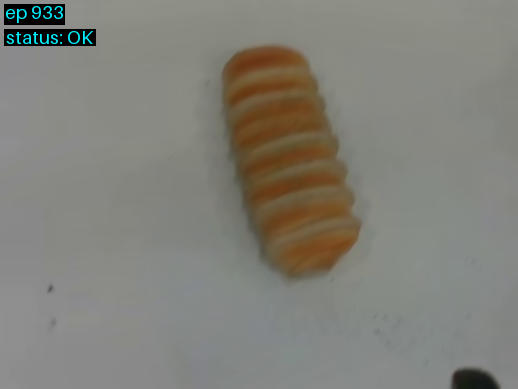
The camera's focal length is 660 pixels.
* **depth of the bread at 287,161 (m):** 0.341
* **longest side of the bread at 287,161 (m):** 0.124
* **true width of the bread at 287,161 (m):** 0.056
